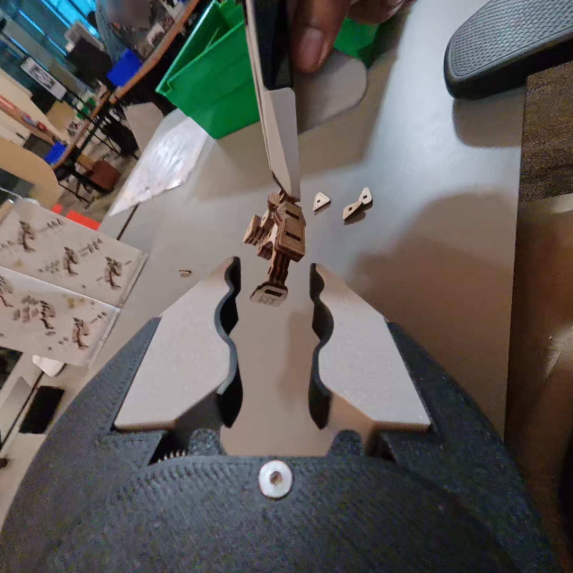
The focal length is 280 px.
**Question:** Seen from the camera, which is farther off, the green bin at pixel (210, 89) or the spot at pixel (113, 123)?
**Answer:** The spot at pixel (113, 123).

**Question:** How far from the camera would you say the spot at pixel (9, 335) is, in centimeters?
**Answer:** ~33.0cm.

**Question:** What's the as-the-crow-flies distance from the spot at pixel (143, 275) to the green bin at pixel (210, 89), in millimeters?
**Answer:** ~268mm.

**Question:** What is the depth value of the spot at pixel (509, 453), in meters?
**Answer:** ~0.122m.

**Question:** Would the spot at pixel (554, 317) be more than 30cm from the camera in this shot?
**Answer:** No.

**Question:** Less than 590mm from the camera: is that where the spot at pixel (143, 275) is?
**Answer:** Yes.

